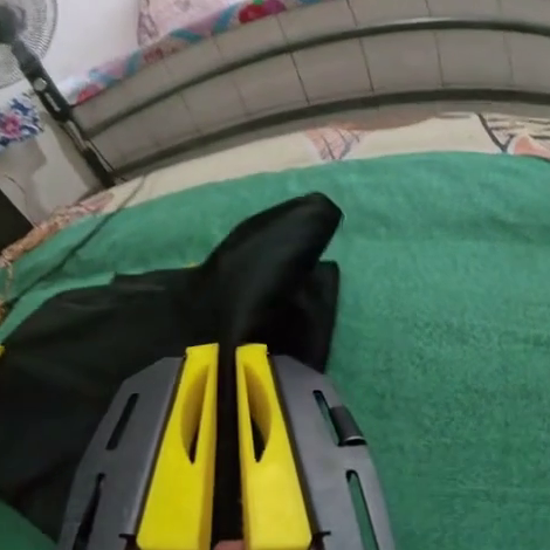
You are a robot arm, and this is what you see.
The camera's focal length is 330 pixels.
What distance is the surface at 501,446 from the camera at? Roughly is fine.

16 cm.

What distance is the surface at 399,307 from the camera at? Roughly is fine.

27 cm.

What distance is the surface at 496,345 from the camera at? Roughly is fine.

22 cm.

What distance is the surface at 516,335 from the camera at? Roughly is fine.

22 cm.

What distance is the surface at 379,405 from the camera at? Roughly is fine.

21 cm.

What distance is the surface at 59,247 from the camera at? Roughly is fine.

68 cm.

